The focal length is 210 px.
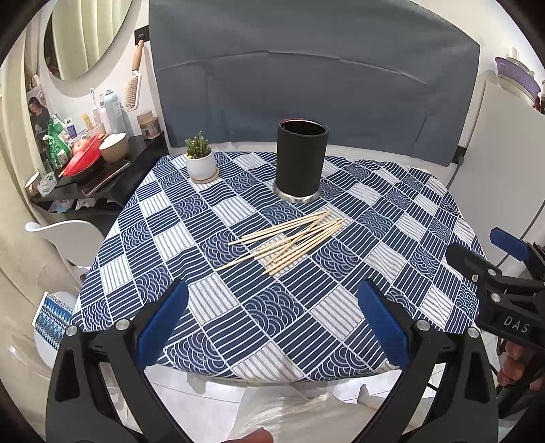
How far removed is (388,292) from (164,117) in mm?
815

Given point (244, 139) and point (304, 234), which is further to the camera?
point (244, 139)

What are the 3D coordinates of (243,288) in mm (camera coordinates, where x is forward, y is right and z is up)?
(328, -47, -107)

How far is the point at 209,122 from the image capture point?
62.5cm

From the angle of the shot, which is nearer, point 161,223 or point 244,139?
point 161,223

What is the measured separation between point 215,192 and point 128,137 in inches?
19.79

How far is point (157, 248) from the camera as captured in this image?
0.375 m

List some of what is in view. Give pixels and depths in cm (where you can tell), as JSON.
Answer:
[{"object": "small potted cactus", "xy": [200, 160], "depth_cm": 47.1}, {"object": "cluttered black shelf", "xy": [88, 170]}, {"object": "black cylindrical holder", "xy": [301, 160], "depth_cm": 40.4}]

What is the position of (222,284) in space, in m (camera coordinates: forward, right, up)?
(0.332, -0.082, -0.103)

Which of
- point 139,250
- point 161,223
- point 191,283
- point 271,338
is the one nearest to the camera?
point 271,338

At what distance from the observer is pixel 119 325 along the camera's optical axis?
6.1cm

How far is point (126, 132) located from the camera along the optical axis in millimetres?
601

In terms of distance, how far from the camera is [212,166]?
1.674 feet

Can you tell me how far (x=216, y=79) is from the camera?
516mm

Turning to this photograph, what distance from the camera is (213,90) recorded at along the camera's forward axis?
544 millimetres

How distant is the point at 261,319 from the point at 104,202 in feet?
2.125

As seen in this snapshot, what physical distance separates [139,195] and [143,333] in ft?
1.786

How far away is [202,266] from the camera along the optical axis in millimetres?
353
